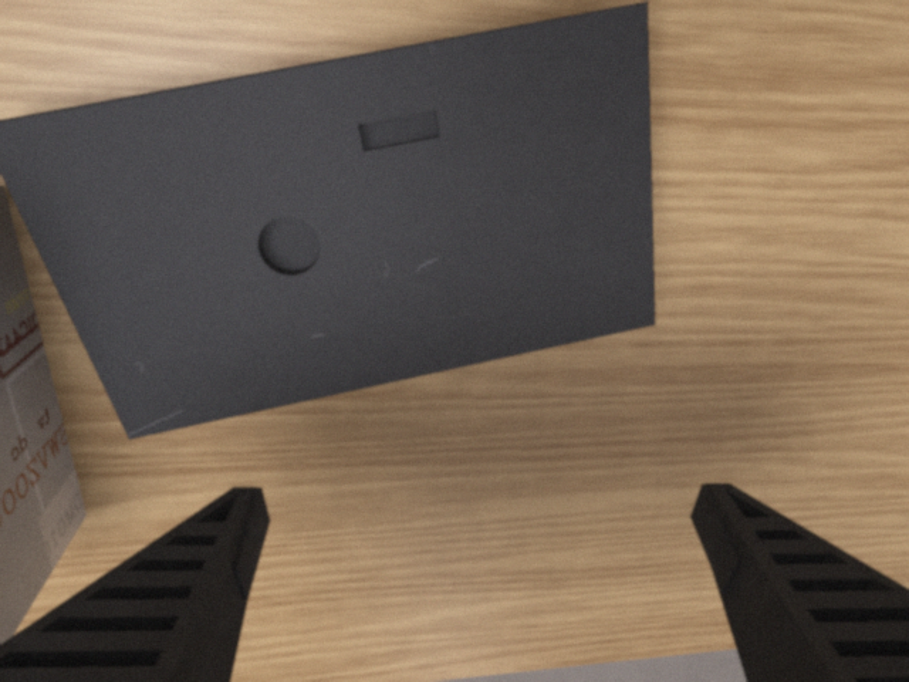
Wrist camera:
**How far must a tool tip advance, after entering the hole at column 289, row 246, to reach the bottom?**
about 0.4 cm

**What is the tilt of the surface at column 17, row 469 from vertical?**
about 0°

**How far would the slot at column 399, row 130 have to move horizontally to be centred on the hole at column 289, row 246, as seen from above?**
about 3.2 cm

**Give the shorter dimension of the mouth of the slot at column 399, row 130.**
about 0.5 cm

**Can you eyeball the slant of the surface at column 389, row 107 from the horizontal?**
about 0°

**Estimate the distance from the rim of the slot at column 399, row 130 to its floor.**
about 0.3 cm

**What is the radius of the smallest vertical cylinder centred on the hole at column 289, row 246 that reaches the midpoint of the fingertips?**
about 5.4 cm

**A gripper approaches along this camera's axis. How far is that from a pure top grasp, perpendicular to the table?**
about 26°

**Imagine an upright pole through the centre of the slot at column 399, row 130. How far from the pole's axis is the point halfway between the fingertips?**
about 6.5 cm

